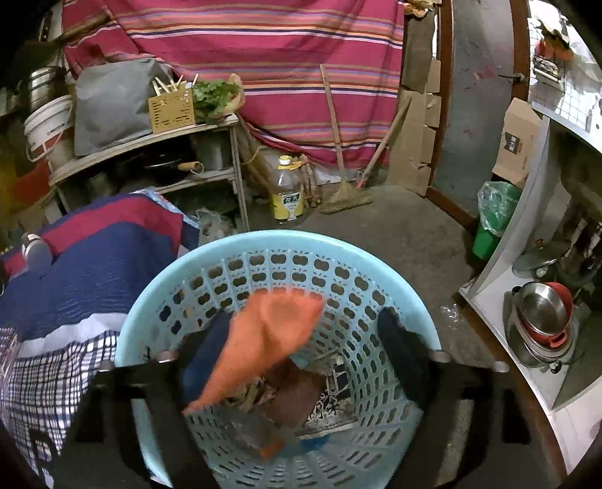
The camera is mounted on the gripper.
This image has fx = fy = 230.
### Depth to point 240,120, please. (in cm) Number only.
89.1

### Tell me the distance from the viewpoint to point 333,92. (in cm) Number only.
104.4

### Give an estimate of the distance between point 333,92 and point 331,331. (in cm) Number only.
121.8

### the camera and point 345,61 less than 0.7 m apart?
no

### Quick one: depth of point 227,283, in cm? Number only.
24.5

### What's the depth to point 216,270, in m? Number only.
0.228

